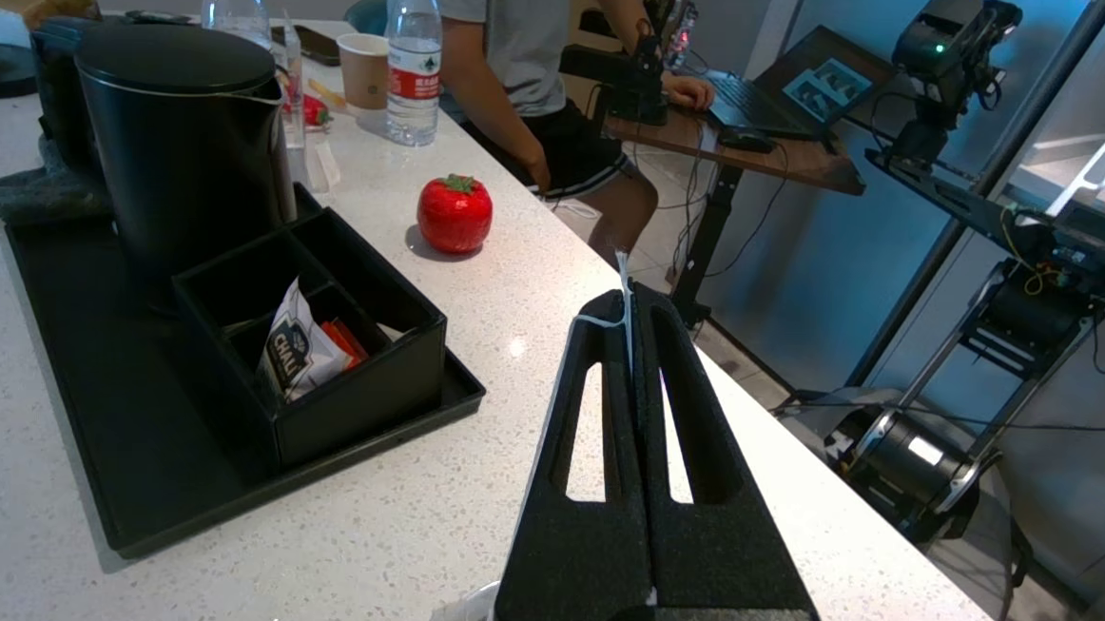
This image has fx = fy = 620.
Q1. A helper must lay a rope straight from the camera to one object. Which requires the shortest rope, the cup located at (364,47) or the tall black kettle located at (182,92)? Answer in JSON.
A1. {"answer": "the tall black kettle"}

Q2. For which would a laser rangefinder at the camera measure a shorter light flight time: the cup located at (364,47) or the tall black kettle located at (182,92)? Answer in JSON.
A2. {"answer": "the tall black kettle"}

Q3. To slide the black tray located at (178,477) to the horizontal centre of the photo, which way should it move, right or left? Answer in JSON.
A3. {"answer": "right"}

Q4. To centre the tall black kettle located at (182,92) in the next shot, should the wrist yaw right or left? Answer in JSON.
A4. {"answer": "left"}

